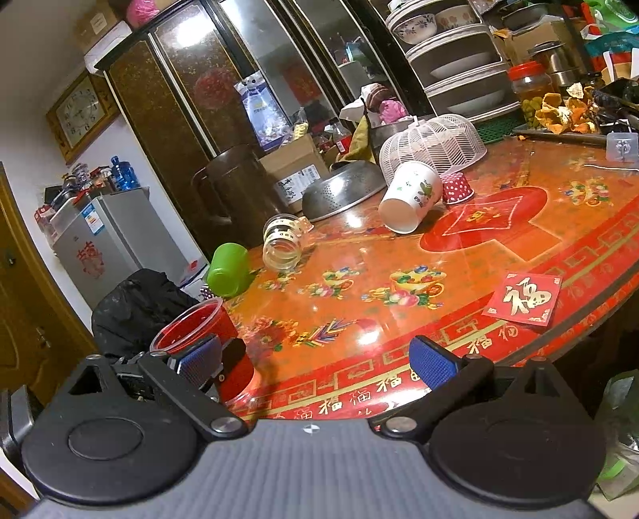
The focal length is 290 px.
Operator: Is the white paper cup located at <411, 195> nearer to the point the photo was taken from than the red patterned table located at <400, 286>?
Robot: Nope
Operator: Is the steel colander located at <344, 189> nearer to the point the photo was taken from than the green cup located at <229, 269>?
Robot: Nope
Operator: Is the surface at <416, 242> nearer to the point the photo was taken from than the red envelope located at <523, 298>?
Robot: Nope
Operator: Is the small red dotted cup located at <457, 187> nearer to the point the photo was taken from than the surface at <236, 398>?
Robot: Nope
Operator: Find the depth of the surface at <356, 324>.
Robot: It's about 0.247 metres away.
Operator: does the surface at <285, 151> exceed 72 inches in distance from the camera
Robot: Nope
